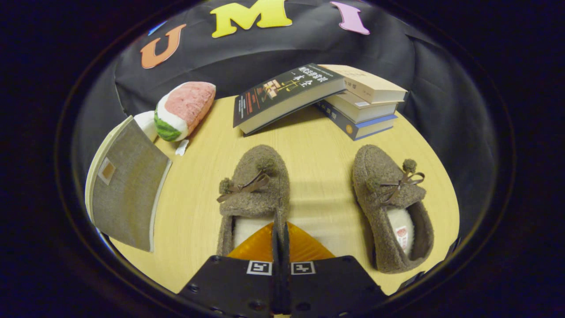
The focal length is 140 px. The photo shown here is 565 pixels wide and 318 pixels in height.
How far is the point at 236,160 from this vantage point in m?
0.26

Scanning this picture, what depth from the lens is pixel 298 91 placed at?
0.25 metres

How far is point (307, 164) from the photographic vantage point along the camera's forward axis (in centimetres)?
24.0

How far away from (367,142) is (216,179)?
31.4 cm

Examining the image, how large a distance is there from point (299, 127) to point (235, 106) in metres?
0.19

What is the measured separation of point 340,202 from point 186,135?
38.4cm

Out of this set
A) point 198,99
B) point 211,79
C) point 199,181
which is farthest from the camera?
point 211,79

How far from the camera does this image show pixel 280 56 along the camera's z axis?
44.6 centimetres

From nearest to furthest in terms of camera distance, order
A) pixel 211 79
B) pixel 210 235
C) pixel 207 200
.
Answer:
1. pixel 210 235
2. pixel 207 200
3. pixel 211 79

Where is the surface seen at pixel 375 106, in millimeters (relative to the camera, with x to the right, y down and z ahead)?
(181, -129, 227)

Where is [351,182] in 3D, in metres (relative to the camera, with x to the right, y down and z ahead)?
(0.103, 0.038, 0.209)

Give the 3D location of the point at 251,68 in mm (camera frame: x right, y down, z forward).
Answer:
(-157, -472, 485)

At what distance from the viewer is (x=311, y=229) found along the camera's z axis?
16.5 cm

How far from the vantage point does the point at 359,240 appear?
0.14 m

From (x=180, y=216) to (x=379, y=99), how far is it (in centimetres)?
45.3

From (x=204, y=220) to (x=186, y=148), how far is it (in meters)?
0.24

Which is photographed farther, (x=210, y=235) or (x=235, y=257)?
(x=210, y=235)

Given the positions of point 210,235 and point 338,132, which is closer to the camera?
point 210,235

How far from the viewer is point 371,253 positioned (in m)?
0.13

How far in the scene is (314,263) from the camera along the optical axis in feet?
0.21

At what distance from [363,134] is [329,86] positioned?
0.14 metres

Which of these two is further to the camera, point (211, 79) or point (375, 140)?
point (211, 79)

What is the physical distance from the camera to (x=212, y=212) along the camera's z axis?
182 millimetres
